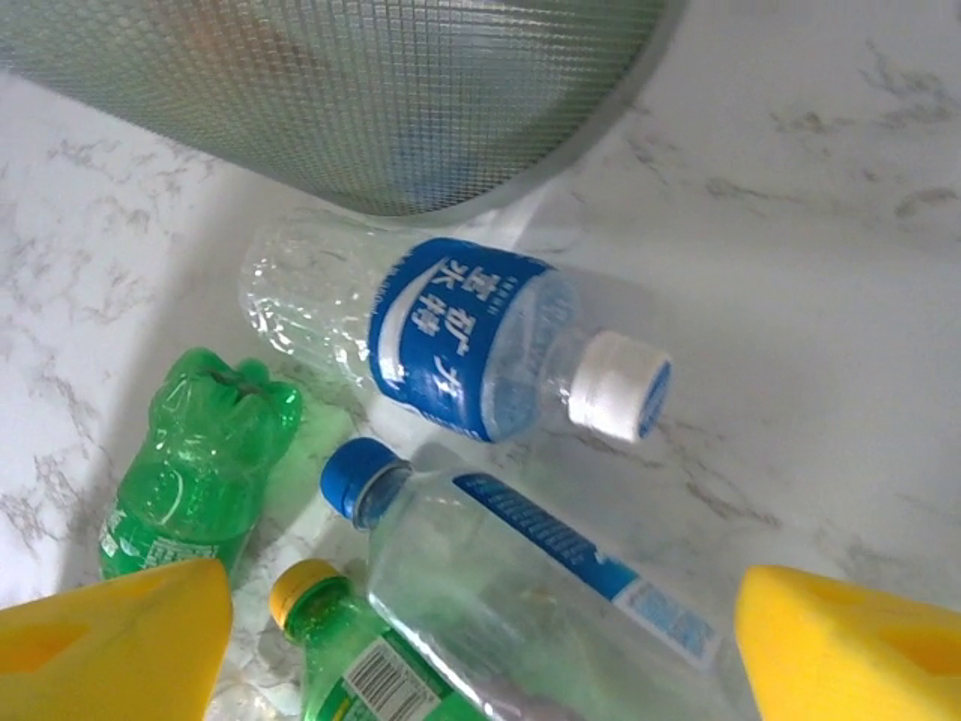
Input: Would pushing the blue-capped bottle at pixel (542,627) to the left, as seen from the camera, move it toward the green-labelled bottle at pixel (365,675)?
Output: yes
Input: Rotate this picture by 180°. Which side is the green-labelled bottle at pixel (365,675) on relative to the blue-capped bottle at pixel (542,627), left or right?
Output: right
